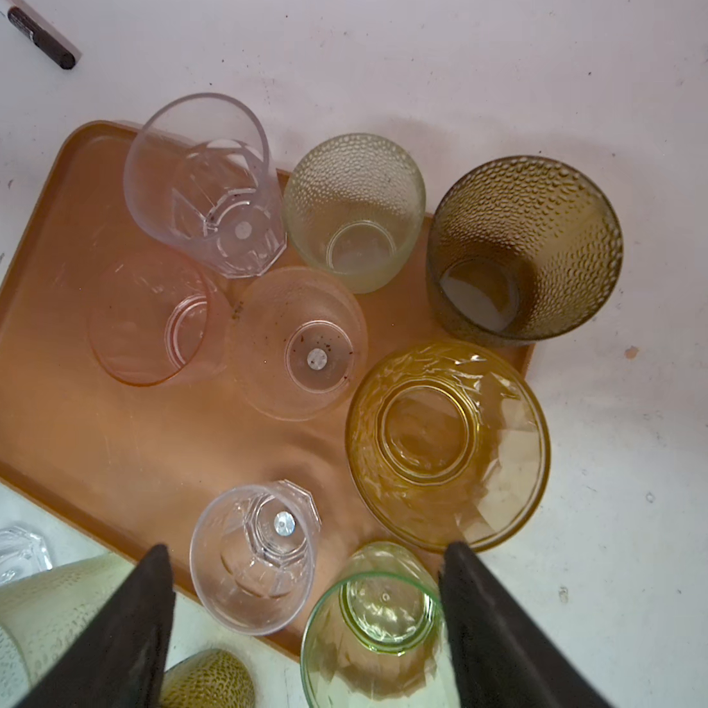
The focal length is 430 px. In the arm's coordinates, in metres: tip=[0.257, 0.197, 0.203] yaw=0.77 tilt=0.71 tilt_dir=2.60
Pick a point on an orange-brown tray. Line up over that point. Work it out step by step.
Orange-brown tray: pixel (122, 455)
Spot straight below the gripper: (359, 473)
Gap right in the image ≈ -0.167 m
Gap up in the image ≈ 0.010 m
Image right, in the arm's axes = (cos(yaw), sin(yaw)) = (cos(0.77), sin(0.77)) = (0.718, 0.696)
Image up, in the arm's axes = (-sin(yaw), cos(yaw)) = (-0.696, 0.718)
Move = gap right · image right + gap up · image up = -0.167 · (0.718, 0.696) + 0.010 · (-0.696, 0.718) = (-0.127, -0.109) m
New position = tip + move = (0.257, 0.197) + (-0.127, -0.109) = (0.130, 0.088) m
Distance to move = √((-0.127)² + (-0.109)²) = 0.167 m
Lined up before the move (within 0.02 m)? 0.167 ≥ 0.02, so no
